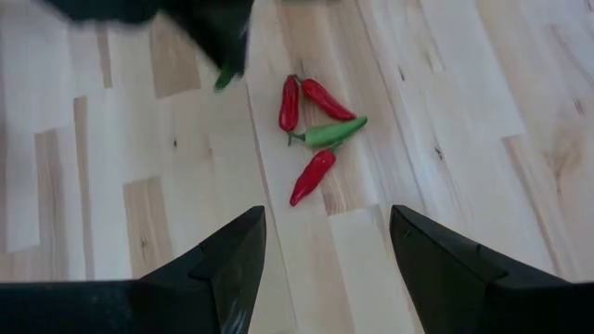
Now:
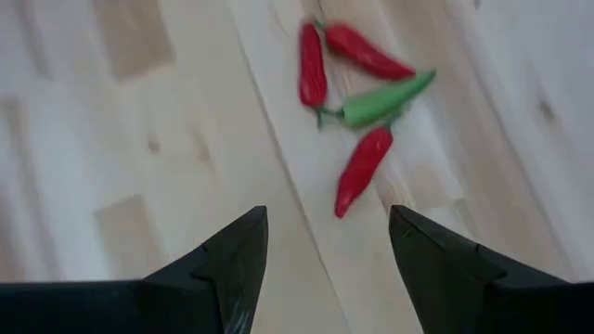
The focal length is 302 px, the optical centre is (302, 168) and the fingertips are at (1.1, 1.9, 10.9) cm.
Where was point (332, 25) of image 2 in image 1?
[306, 80]
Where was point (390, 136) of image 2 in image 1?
[333, 157]
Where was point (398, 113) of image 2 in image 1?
[341, 142]
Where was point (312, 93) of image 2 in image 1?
[287, 121]
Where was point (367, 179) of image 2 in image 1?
[315, 182]
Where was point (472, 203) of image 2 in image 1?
[384, 208]
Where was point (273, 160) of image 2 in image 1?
[255, 162]
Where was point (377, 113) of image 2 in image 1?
[327, 140]
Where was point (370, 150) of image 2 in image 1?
[319, 164]
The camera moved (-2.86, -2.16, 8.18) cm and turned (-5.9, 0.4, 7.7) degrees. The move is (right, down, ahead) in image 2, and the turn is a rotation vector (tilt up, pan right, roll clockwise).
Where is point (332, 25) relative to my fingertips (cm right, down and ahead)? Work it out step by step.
Match in image 1: (306, 80)
Lens distortion: small
Without the rotation = (306, 80) rotated by (5.9, -0.4, -7.7) degrees = (290, 46)
Disparity in x = 290 − 332 = -42 px
Pixels from centre = 290 − 302 = -12 px
Depth = (focal length × move right − pixels from centre × move ahead) / disparity = (302 × (-2.86) − (-12) × 8.18) / (-42) = (-863.72 − (-98.16)) / (-42) = -765.56 / (-42) = 18.2 cm
Right of the camera = (x − centre x) × depth / focal length = (332 − 302) × 18.2 / 302 = 1.8 cm
Down from the camera = (y − centre y) × depth / focal length = (25 − 168) × 18.2 / 302 = -8.6 cm
Offset = (right, down, depth) − fingertips = (1.8, -8.6, 18.2) − (1.1, 1.9, 10.9) = (0.7, -10.5, 7.3) cm
Between the fingers? no
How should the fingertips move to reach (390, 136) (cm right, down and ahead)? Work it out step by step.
Match in image 1: (333, 157)
Lens distortion: small
Without the rotation = (333, 157) rotated by (5.9, -0.4, -7.7) degrees = (327, 122)
Disparity in x = 327 − 390 = -63 px
Pixels from centre = 327 − 302 = 25 px
Depth = (focal length × move right − pixels from centre × move ahead) / disparity = (302 × (-2.86) − 25 × 8.18) / (-63) = (-863.72 − 204.5) / (-63) = -1068.22 / (-63) = 17.0 cm
Right of the camera = (x − centre x) × depth / focal length = (390 − 302) × 17.0 / 302 = 5.0 cm
Down from the camera = (y − centre y) × depth / focal length = (136 − 168) × 17.0 / 302 = -1.8 cm
Offset = (right, down, depth) − fingertips = (5.0, -1.8, 17.0) − (1.1, 1.9, 10.9) = (3.9, -3.7, 6.1) cm
Between the fingers? no
